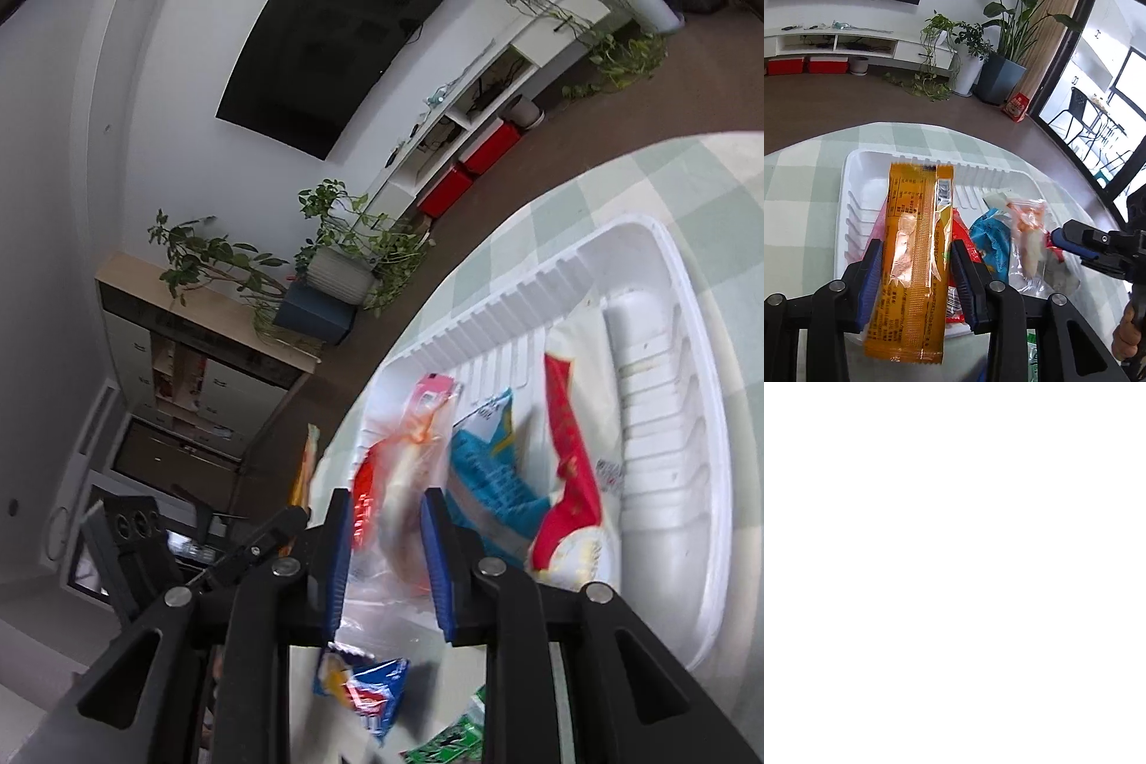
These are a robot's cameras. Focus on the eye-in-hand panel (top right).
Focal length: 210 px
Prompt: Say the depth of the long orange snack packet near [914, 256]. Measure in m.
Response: about 0.113 m

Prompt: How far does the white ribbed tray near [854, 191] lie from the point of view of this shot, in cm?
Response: about 21.0 cm

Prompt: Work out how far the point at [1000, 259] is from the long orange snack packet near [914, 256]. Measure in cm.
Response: about 11.9 cm

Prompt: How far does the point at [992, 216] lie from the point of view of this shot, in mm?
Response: about 240 mm

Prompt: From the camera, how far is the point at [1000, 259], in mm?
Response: about 205 mm

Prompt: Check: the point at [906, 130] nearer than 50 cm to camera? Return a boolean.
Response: true

